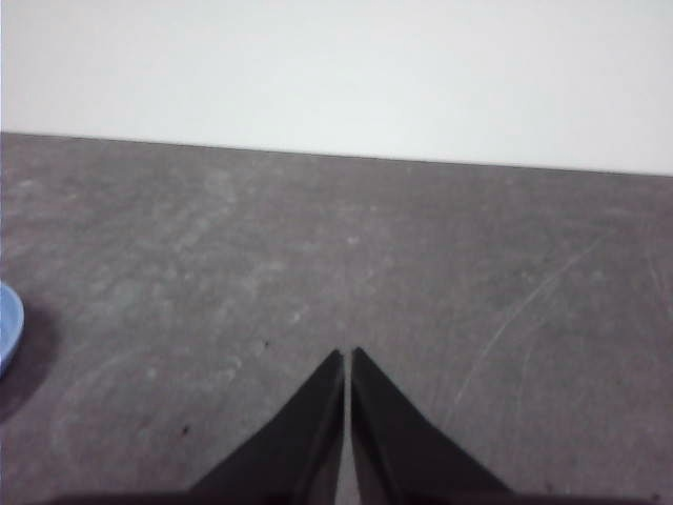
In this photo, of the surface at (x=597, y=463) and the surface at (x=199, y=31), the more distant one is the surface at (x=199, y=31).
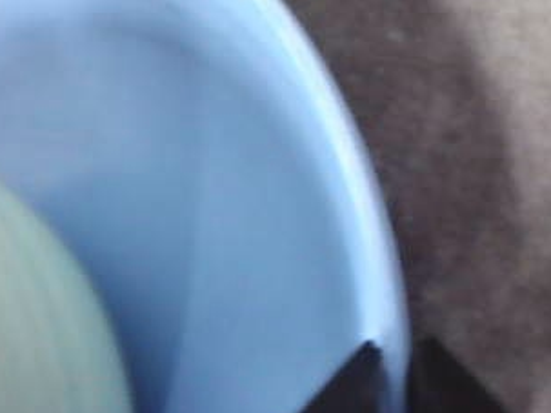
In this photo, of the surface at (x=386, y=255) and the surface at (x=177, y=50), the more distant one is the surface at (x=177, y=50).
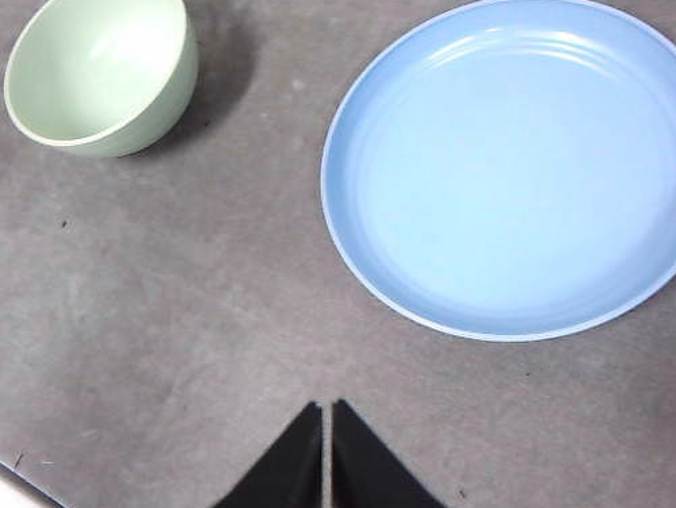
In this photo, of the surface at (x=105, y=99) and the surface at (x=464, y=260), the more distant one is the surface at (x=105, y=99).
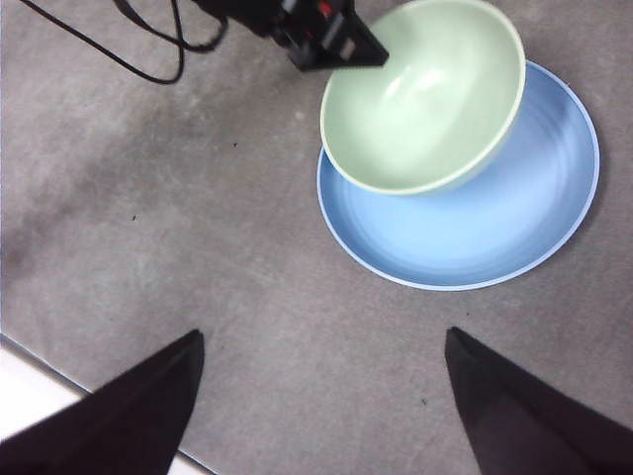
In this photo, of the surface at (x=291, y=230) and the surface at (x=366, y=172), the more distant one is the surface at (x=291, y=230).
